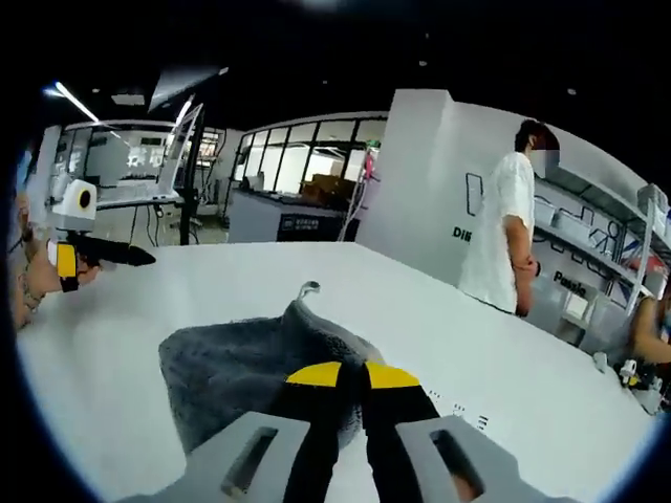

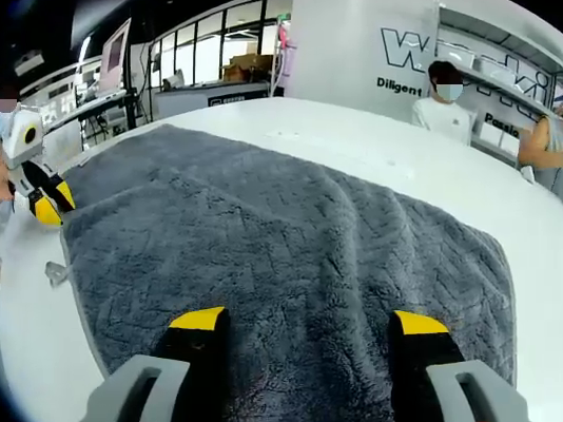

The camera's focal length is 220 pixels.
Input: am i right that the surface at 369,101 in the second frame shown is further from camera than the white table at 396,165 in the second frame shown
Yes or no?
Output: Yes
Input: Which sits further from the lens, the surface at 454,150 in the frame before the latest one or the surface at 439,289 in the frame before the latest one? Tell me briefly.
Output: That would be the surface at 454,150 in the frame before the latest one.
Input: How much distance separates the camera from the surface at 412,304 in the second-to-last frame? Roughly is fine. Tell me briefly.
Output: Estimated at 0.53 m.
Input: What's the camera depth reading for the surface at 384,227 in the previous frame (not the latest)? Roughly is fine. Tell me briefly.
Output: The camera is 2.53 m from the surface at 384,227 in the previous frame (not the latest).
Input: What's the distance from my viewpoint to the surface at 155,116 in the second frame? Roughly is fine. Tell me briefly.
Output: It's about 3.48 m away.
